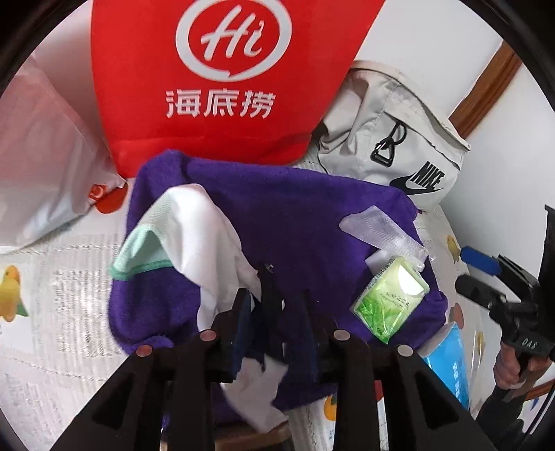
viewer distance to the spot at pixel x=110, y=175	6.9 inches.
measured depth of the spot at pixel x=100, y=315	5.0 inches.
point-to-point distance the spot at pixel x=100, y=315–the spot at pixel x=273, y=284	6.1 inches.
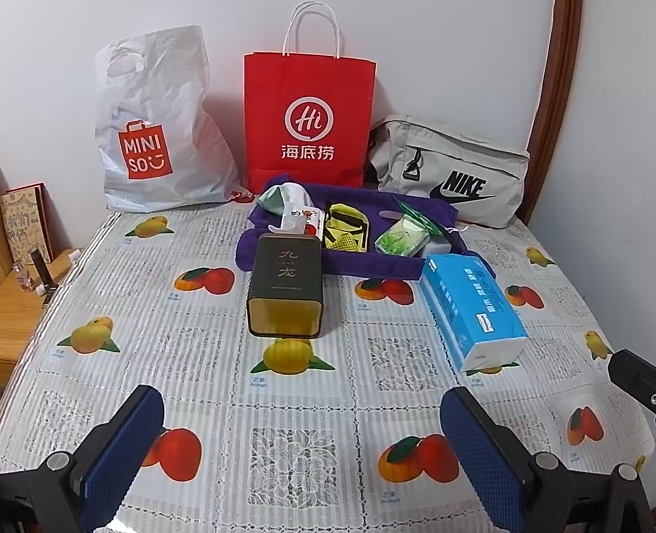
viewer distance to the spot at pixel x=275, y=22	21.0 inches.
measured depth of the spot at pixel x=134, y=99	15.9 inches.
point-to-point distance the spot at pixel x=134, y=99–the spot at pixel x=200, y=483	20.1 inches.
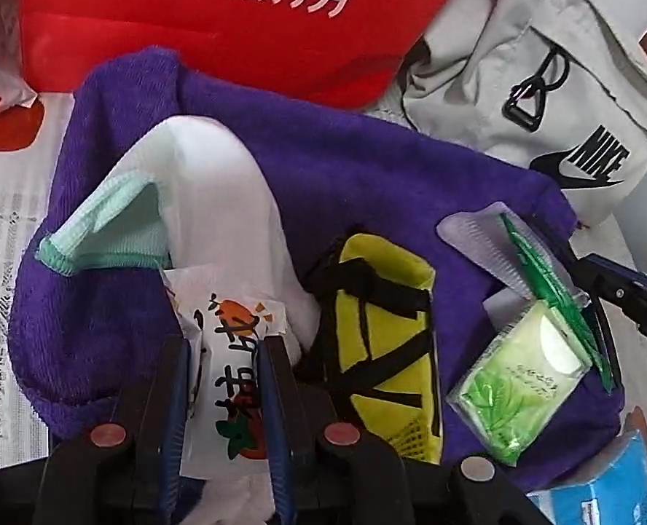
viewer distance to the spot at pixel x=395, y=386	7.5 inches.
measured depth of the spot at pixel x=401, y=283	8.2 inches.
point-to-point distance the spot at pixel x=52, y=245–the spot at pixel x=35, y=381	1.7 inches.
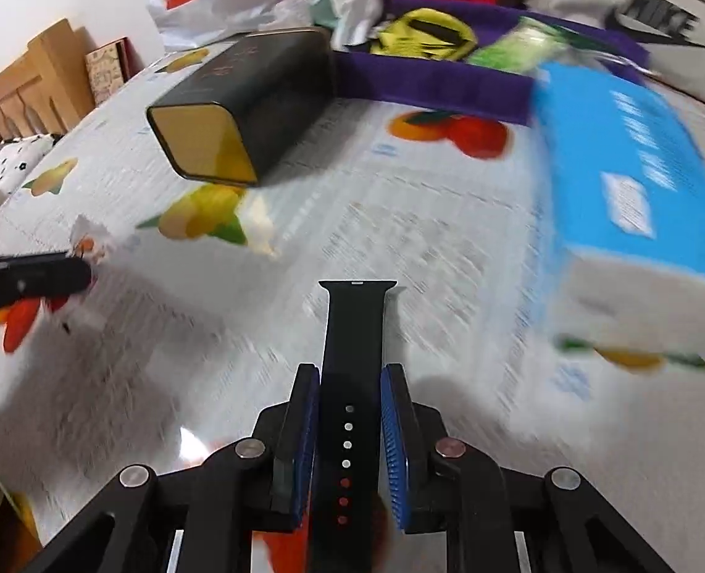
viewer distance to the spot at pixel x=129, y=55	26.2 inches.
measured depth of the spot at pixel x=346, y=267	7.0 inches.
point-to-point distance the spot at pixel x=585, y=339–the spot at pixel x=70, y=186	16.0 inches.
